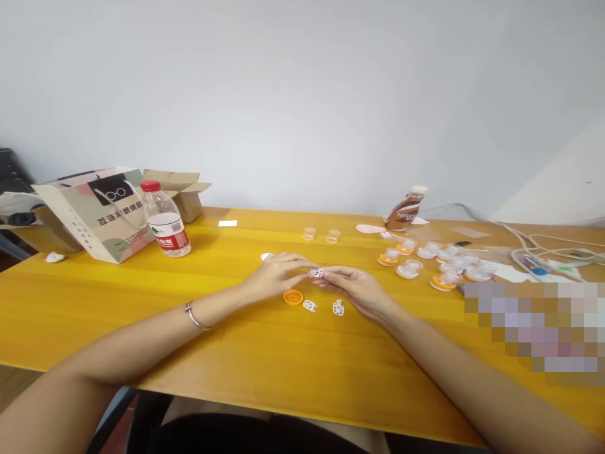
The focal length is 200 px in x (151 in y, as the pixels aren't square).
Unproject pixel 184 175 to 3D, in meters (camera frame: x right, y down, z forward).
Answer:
(-0.375, -0.218, 0.569)

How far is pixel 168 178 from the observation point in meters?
0.56

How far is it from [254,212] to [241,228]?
133 mm

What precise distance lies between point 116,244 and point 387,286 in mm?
569

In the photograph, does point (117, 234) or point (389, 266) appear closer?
point (117, 234)

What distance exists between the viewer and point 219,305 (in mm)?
252

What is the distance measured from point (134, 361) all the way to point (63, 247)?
1.430 ft

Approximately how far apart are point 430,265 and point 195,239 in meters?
0.57

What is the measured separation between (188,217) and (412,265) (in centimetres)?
57.4

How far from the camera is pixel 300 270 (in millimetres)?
337

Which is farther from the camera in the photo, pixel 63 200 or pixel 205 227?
pixel 205 227

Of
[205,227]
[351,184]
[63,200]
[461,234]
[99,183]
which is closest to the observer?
[63,200]

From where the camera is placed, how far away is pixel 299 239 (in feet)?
1.80

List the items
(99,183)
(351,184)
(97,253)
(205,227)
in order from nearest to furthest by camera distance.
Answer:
(99,183) < (97,253) < (205,227) < (351,184)

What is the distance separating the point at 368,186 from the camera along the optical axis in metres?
1.35

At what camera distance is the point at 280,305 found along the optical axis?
0.34 m

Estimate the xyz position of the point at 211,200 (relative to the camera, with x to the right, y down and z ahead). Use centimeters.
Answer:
(-69.5, -27.0, 140.1)

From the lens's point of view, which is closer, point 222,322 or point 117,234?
point 222,322

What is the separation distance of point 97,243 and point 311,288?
441 mm

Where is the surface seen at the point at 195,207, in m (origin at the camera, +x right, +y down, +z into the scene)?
(-0.338, -0.083, 0.573)

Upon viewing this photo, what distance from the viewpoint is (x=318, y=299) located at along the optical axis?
36.3 centimetres

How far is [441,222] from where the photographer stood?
72.9 centimetres

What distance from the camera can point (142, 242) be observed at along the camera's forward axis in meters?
0.41
